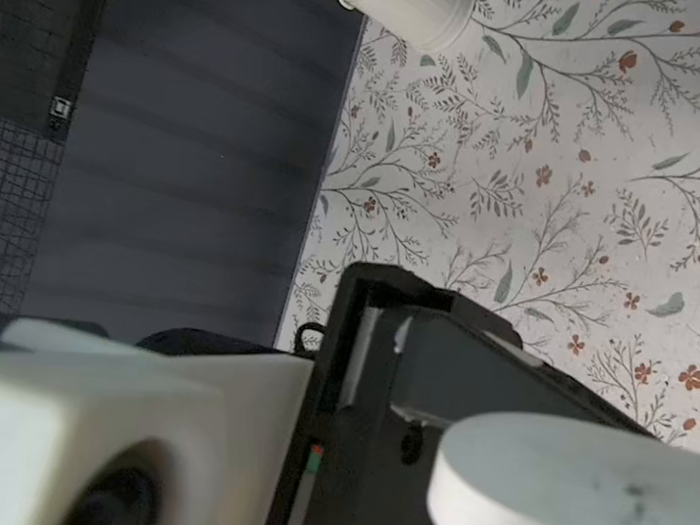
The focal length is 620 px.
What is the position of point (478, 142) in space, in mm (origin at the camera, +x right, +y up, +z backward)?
(118, 101, -556)

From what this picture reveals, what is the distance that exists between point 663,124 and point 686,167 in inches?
1.51

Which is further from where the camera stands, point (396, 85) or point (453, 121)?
point (396, 85)

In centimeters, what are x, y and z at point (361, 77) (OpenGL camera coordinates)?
(2.0, 18.5, -70.1)

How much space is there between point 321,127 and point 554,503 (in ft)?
2.35

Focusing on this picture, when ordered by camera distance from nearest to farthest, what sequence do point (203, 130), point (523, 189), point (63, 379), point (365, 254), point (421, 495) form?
1. point (63, 379)
2. point (421, 495)
3. point (523, 189)
4. point (365, 254)
5. point (203, 130)

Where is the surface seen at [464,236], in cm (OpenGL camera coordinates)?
(10.4, 2.2, -55.2)

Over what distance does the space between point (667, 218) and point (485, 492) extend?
393mm

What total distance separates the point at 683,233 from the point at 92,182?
526 mm

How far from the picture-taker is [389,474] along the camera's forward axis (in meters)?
0.13

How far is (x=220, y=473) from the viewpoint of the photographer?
0.09m

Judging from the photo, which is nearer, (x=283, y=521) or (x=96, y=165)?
(x=283, y=521)

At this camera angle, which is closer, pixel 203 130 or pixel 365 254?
pixel 365 254

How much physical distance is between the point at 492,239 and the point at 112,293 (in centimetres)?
38.4

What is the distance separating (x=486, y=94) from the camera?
1.831ft

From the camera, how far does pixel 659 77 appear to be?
1.401ft

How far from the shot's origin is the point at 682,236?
39.4 centimetres

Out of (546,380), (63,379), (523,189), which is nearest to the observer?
(63,379)

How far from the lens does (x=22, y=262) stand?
629 millimetres

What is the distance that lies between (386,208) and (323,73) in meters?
0.20

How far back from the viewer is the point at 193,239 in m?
0.72

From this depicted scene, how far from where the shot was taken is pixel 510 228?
51.3cm

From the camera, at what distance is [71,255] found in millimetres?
662
